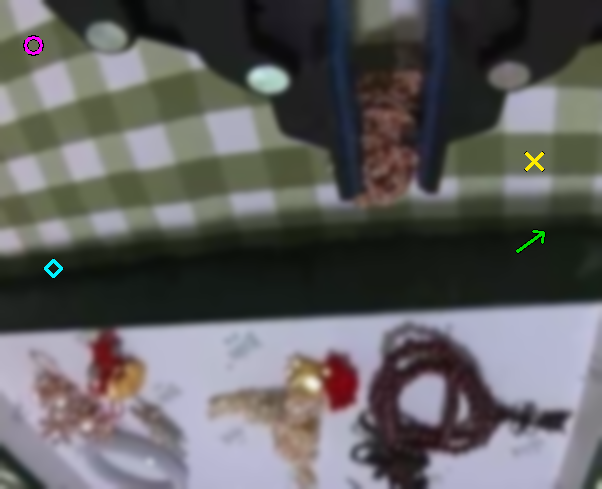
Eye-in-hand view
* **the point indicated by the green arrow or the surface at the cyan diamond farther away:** The surface at the cyan diamond
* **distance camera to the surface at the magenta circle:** 14.7 cm
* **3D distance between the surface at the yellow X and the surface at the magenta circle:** 16.2 cm
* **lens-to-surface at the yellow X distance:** 14.3 cm
